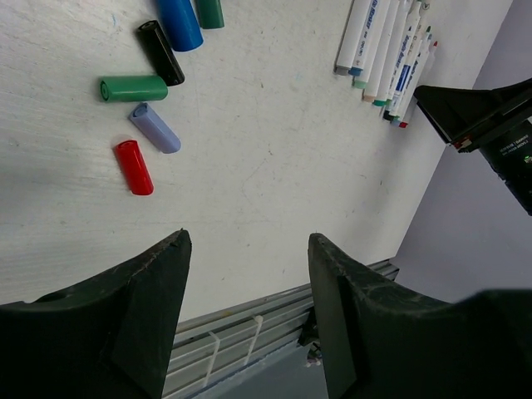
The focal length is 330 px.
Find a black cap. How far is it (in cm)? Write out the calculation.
Position in the image: (160, 51)
Edges: (150, 59), (171, 49)
Size in the image = sqrt((171 - 150)**2 + (59 - 49)**2) = 23 px
Physical size ~ 1.2 cm
Distance from the camera = focal length * physical size / size in the image = 330 * 1.2 / 23 = 17.2 cm
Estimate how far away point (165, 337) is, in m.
0.12
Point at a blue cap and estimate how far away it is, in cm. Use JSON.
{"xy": [180, 20], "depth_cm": 15.8}
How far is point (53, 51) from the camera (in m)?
0.14
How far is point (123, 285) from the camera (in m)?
0.09
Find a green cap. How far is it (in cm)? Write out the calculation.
Position in the image: (134, 88)
Edges: (100, 89), (167, 87)
Size in the image = sqrt((167 - 100)**2 + (89 - 87)**2) = 67 px
Physical size ~ 3.2 cm
Distance from the camera = focal length * physical size / size in the image = 330 * 3.2 / 67 = 15.8 cm
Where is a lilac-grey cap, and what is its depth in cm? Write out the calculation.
Position in the image: (155, 126)
Edges: (135, 108), (176, 151)
Size in the image = sqrt((176 - 135)**2 + (151 - 108)**2) = 59 px
Physical size ~ 3.2 cm
Distance from the camera = focal length * physical size / size in the image = 330 * 3.2 / 59 = 17.9 cm
